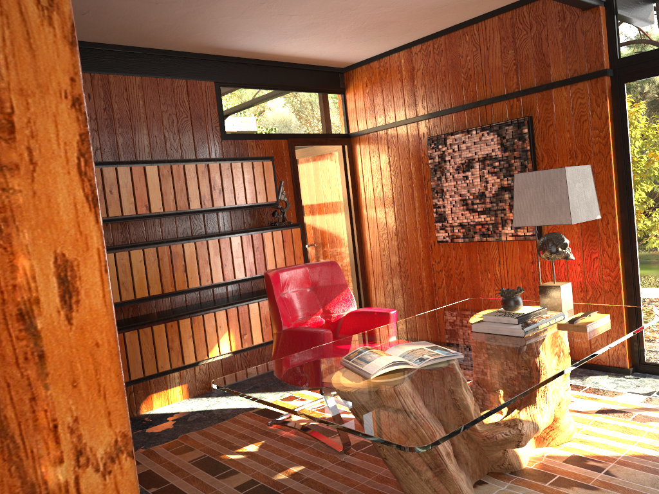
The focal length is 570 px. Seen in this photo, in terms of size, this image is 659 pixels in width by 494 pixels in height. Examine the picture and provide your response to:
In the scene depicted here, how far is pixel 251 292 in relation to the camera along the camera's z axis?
4560 mm

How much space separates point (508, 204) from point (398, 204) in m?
1.13

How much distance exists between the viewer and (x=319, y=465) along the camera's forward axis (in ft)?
9.51

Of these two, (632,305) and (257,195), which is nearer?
(632,305)

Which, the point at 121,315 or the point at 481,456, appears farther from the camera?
the point at 121,315

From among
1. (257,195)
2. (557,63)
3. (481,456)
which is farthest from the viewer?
(257,195)

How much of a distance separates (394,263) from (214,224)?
1691 millimetres

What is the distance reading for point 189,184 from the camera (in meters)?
3.96

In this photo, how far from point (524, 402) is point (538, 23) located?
2.58 metres

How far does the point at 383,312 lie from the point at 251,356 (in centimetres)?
166

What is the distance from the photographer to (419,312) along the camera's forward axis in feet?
16.5

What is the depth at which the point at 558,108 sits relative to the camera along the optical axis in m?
3.86

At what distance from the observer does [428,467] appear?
220 centimetres

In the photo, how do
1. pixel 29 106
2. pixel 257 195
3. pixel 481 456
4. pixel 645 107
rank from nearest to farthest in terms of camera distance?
pixel 29 106 → pixel 481 456 → pixel 645 107 → pixel 257 195

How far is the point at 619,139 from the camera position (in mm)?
3650

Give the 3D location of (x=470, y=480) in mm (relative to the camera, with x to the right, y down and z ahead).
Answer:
(617, 1027, 2505)

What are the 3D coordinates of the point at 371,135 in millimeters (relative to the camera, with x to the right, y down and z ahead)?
(383, -1015, 5189)

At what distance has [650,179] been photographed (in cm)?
356

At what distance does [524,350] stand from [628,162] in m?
1.98

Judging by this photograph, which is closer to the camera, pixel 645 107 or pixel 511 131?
pixel 645 107

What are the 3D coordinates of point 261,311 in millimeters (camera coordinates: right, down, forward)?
(-515, 490, 4325)

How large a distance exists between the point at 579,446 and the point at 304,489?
136cm

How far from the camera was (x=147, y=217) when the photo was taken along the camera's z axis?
378 cm
